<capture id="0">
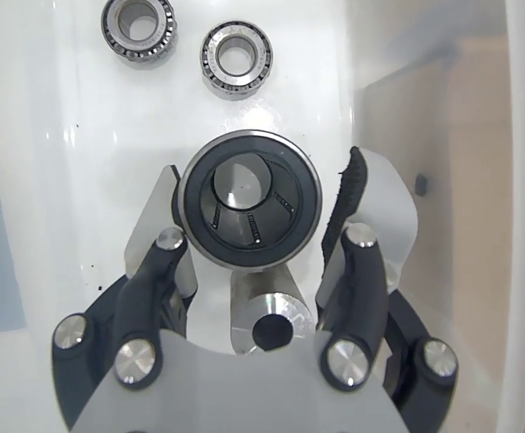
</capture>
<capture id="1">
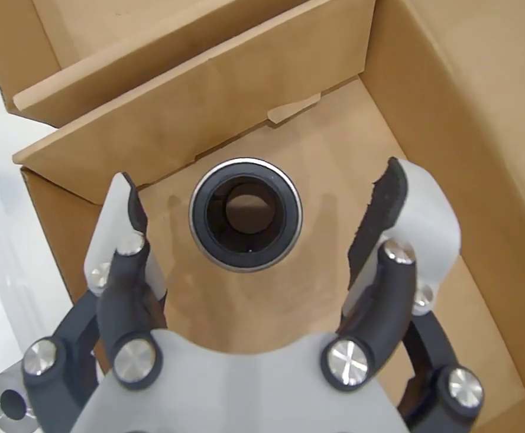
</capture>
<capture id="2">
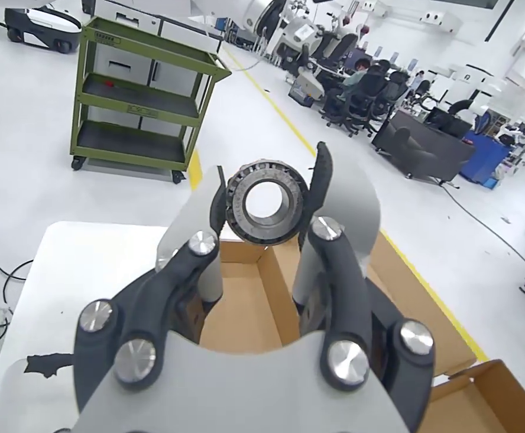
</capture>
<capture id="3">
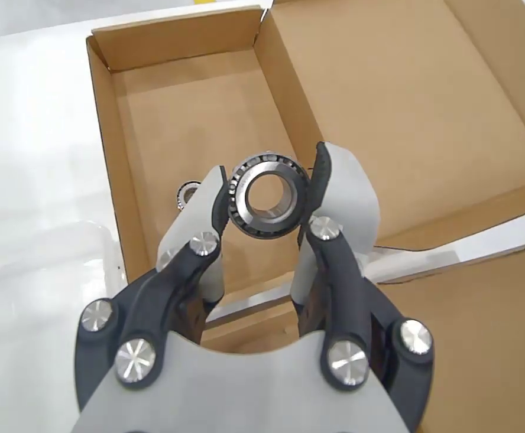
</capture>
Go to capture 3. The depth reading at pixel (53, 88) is 32.2cm.
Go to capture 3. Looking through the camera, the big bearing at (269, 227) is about 12.2cm away.
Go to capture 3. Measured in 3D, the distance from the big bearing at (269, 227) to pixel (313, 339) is 6.0cm.
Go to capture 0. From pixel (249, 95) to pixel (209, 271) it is 10.7cm.
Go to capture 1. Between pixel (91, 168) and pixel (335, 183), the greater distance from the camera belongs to pixel (335, 183).
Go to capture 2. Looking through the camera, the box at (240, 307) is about 57.7cm away.
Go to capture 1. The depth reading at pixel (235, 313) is 19.8cm.
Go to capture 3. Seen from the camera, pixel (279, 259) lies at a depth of 32.2cm.
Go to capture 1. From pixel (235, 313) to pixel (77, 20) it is 24.4cm.
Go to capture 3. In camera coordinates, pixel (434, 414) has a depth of 24.2cm.
